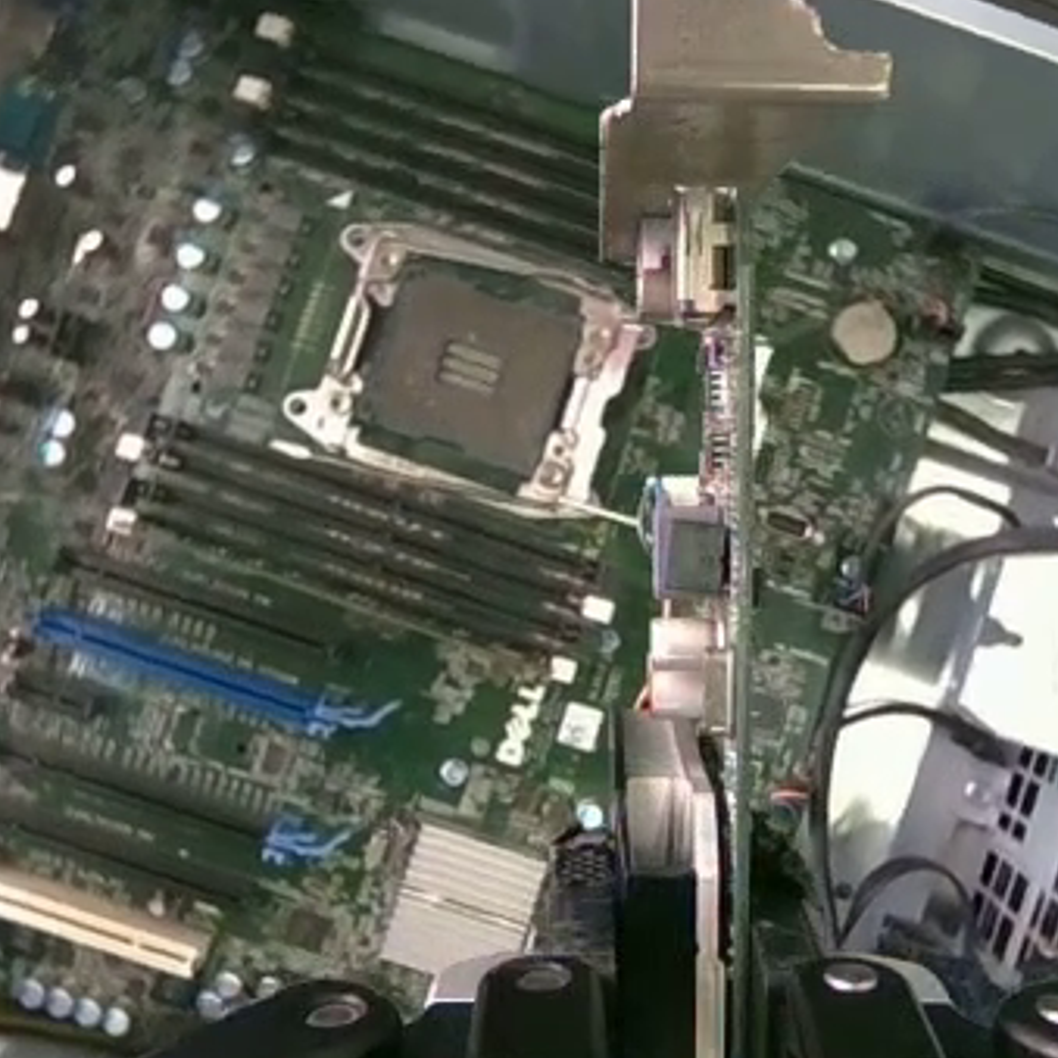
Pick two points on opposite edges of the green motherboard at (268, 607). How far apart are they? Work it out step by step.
True span ≈ 31.1 cm
Edges: (175, 1023), (396, 46)
Span in pixels = sqrt((396 - 175)^2 + (1023 - 46)^2) = 1002 px
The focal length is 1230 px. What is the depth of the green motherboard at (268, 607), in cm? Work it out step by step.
Distance from the camera = focal length * true span / span in pixels = 1230 * 31.1 / 1002 = 38.2 cm
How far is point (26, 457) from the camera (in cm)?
38.1
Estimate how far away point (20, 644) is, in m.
0.38
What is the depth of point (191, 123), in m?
0.38
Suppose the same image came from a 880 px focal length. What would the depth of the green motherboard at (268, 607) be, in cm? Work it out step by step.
Distance from the camera = focal length * true span / span in pixels = 880 * 31.1 / 1002 = 27.3 cm
